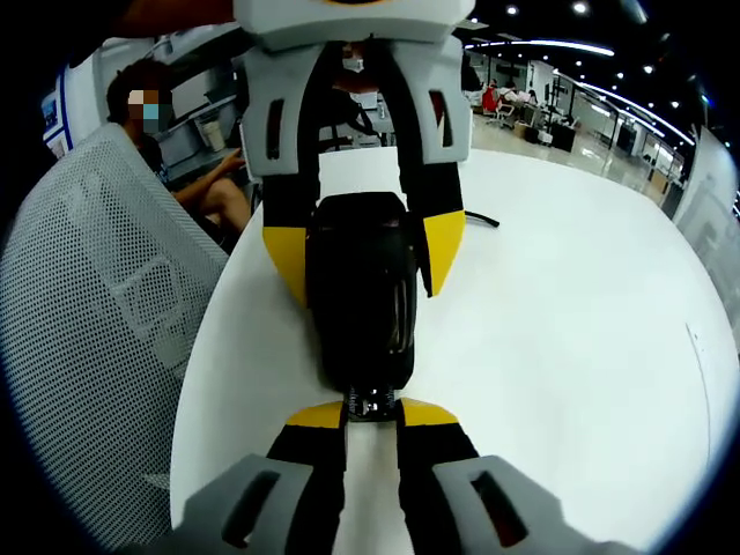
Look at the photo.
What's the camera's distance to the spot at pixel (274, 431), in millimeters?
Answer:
~115 millimeters
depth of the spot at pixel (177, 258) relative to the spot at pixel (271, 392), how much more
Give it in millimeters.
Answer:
~42 millimeters
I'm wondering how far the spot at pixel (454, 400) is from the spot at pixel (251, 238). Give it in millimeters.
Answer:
~241 millimeters
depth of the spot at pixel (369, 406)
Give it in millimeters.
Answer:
~109 millimeters
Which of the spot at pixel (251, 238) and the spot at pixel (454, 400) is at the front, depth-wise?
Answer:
the spot at pixel (454, 400)
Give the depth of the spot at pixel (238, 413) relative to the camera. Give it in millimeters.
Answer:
~121 millimeters
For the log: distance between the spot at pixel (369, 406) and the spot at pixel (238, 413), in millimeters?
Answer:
~86 millimeters
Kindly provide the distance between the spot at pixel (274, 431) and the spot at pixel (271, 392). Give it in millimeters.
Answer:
~26 millimeters
